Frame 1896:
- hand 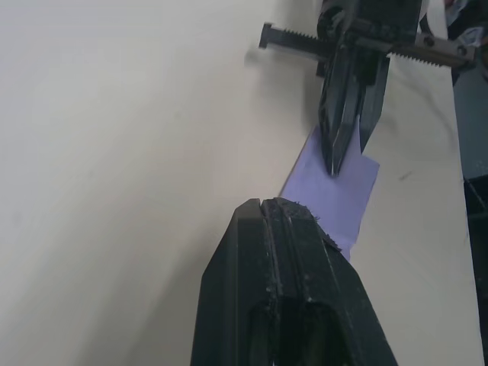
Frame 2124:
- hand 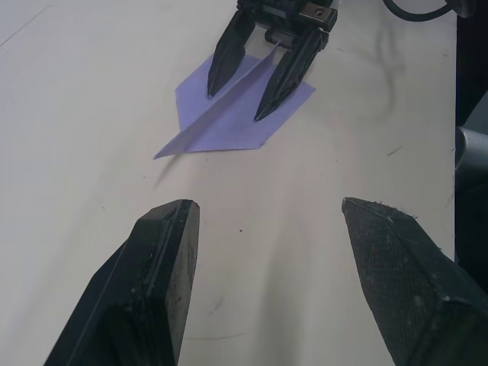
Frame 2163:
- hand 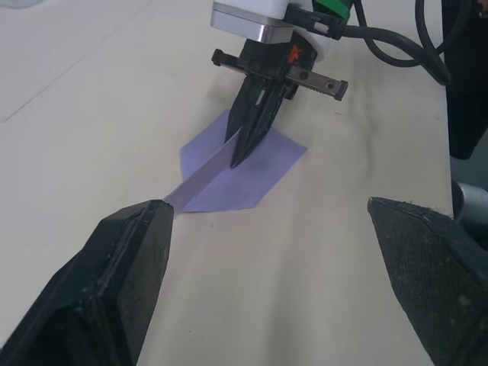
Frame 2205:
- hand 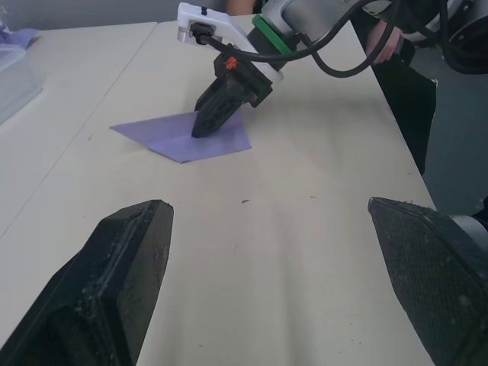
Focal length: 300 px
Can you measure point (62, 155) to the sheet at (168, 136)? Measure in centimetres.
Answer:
Approx. 12 cm
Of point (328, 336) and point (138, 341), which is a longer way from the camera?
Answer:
Point (328, 336)
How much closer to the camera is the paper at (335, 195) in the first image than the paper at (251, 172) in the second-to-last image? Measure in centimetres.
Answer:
7 cm
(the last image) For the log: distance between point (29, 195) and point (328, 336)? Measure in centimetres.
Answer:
Approx. 30 cm
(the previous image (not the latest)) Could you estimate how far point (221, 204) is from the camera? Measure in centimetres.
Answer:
Approx. 22 cm
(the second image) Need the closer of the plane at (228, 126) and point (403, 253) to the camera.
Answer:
Point (403, 253)
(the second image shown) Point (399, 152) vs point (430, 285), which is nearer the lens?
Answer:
Point (430, 285)
